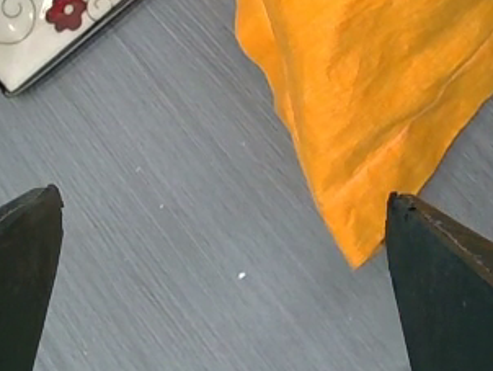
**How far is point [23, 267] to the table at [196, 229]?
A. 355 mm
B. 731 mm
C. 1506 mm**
A. 355 mm

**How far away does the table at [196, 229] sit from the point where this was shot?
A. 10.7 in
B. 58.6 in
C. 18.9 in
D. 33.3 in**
C. 18.9 in

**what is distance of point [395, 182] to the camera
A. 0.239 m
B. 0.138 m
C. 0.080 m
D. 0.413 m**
D. 0.413 m

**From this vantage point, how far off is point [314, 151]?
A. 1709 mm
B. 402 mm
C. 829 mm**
B. 402 mm

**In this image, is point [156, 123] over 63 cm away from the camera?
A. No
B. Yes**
A. No

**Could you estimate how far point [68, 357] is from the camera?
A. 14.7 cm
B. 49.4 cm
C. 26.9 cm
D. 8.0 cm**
B. 49.4 cm

